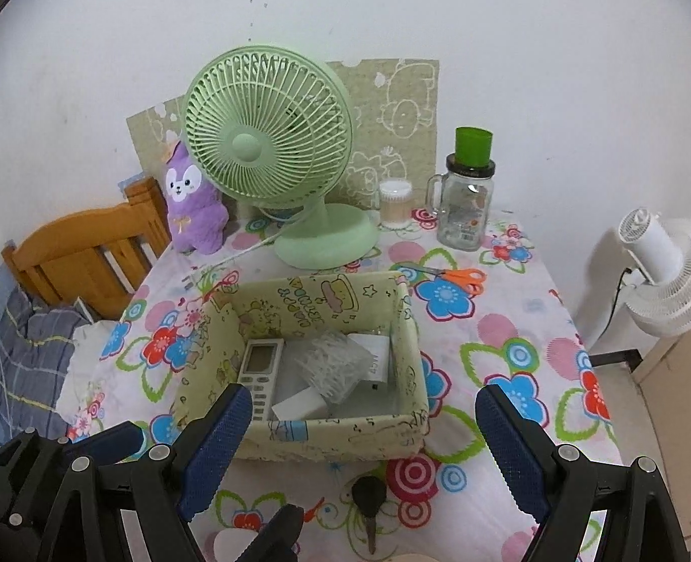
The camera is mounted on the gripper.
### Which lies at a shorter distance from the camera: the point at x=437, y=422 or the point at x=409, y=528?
the point at x=409, y=528

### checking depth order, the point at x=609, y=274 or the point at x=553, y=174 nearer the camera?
the point at x=553, y=174

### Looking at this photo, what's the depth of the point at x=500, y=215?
21 inches

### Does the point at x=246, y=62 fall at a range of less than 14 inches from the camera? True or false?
true

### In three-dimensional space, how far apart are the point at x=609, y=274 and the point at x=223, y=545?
40 inches

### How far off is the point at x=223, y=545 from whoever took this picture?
7 inches

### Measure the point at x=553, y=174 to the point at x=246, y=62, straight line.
23 inches

